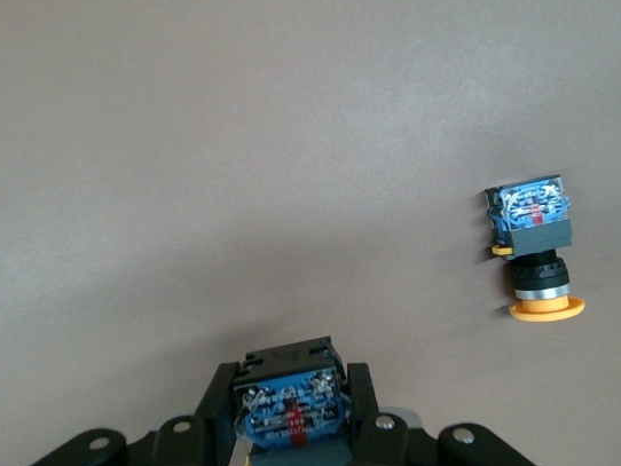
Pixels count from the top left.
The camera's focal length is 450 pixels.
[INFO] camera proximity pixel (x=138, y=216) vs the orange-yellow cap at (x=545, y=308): orange-yellow cap at (x=545, y=308)
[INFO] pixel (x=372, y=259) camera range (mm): 268
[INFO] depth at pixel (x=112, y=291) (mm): 281
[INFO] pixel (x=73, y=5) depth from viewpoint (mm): 264
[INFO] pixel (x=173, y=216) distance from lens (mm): 274
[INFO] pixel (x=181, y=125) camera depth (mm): 268
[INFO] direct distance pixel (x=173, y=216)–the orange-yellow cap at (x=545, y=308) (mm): 222
